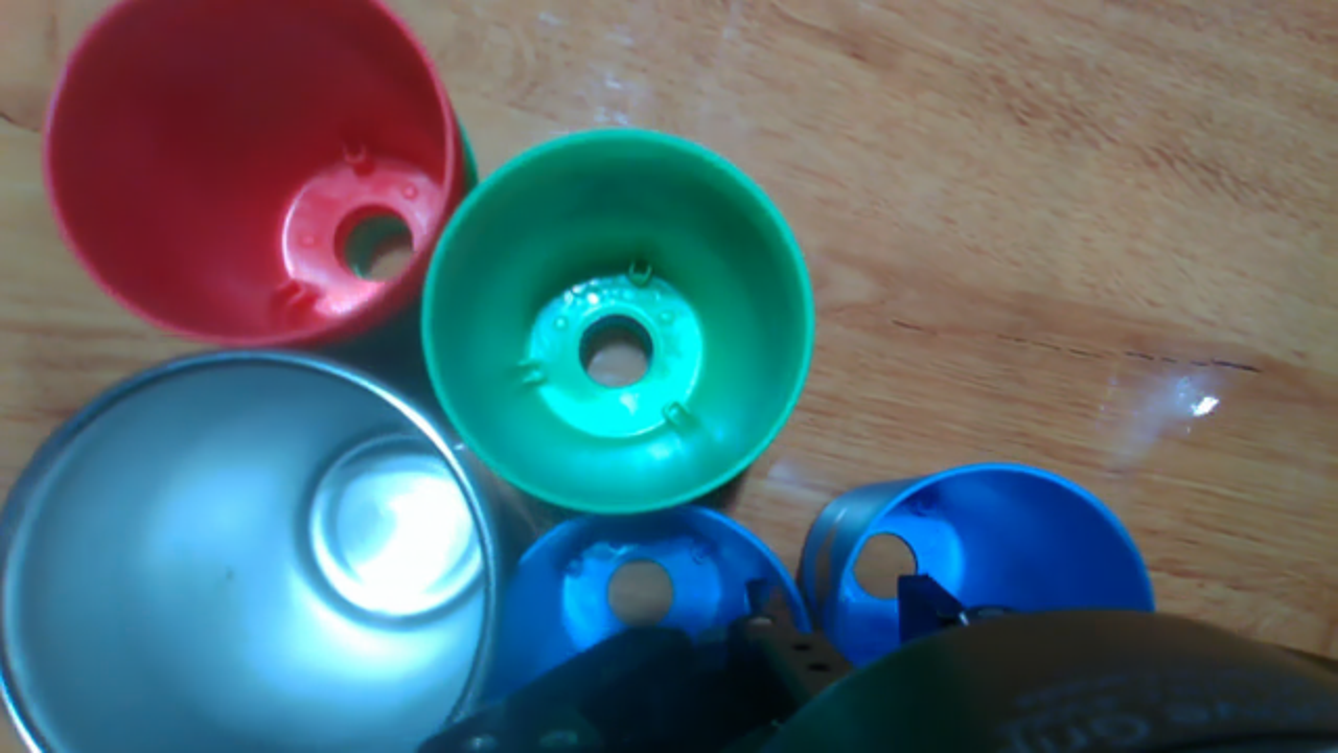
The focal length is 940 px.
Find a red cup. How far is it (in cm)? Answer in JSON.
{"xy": [258, 145], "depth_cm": 24.2}
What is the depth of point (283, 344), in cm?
17.9
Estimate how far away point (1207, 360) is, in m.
0.325
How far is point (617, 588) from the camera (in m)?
0.303
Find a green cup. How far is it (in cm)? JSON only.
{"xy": [619, 249], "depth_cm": 26.2}
